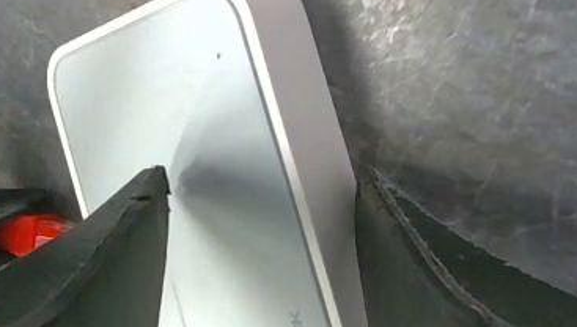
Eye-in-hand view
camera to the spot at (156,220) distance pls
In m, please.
Roughly 0.127 metres.
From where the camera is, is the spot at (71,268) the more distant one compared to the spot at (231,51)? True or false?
False
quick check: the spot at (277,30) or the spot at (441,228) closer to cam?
Should be the spot at (441,228).
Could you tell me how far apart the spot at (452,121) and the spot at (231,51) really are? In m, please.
Roughly 0.048 metres.
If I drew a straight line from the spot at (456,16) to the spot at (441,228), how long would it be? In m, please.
I get 0.051 metres.
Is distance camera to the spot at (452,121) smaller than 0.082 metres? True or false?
False
